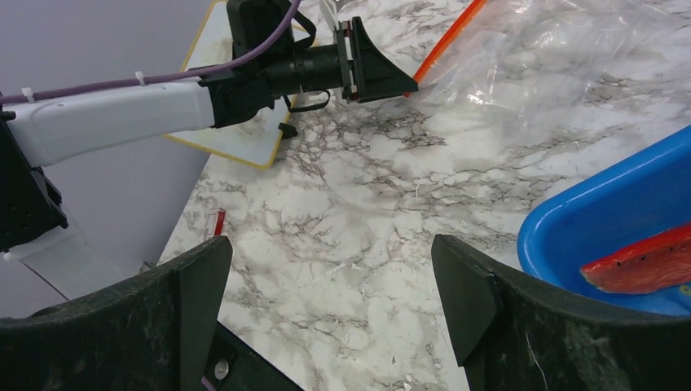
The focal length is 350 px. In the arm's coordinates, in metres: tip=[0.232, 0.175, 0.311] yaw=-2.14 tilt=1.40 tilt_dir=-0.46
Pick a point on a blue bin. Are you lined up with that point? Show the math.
Blue bin: at (629, 203)
Spot straight below the gripper: (492, 325)
Offset right in the picture ≈ 0.137 m
Offset up in the picture ≈ 0.066 m
Picture right, in the arm's axes = (cos(yaw), sin(yaw)) = (cos(-2.14), sin(-2.14)) = (-0.539, -0.842)
Picture up, in the arm's axes = (-sin(yaw), cos(yaw)) = (0.842, -0.539)
Move = offset right × picture right + offset up × picture up = 0.137 × (-0.539, -0.842) + 0.066 × (0.842, -0.539) = (-0.018, -0.151) m
Goal = tip + move = (0.232, 0.175) + (-0.018, -0.151) = (0.214, 0.024) m
Distance to move = √((-0.018)² + (-0.151)²) = 0.152 m
Lined up (within 0.02 m)? 0.152 ≥ 0.02, so no
